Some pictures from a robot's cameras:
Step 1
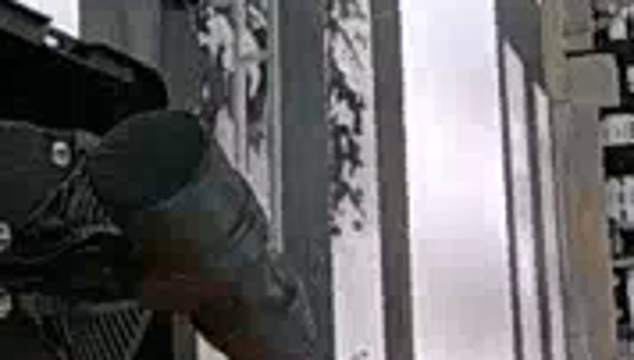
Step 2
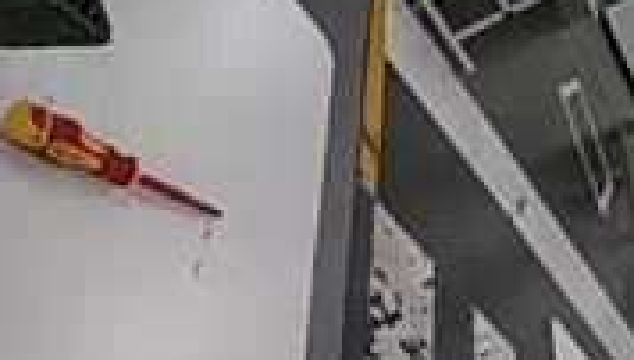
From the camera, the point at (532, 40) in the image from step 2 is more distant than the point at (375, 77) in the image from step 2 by 9.1 feet.
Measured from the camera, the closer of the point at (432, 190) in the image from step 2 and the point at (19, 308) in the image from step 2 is the point at (19, 308) in the image from step 2.
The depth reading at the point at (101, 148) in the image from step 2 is 1.8 feet.
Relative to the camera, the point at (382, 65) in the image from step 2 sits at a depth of 10.4 feet.
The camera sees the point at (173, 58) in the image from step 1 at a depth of 6.3 feet.
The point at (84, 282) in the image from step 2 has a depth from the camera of 1.7 feet.
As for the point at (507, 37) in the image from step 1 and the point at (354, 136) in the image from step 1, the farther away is the point at (507, 37) in the image from step 1.
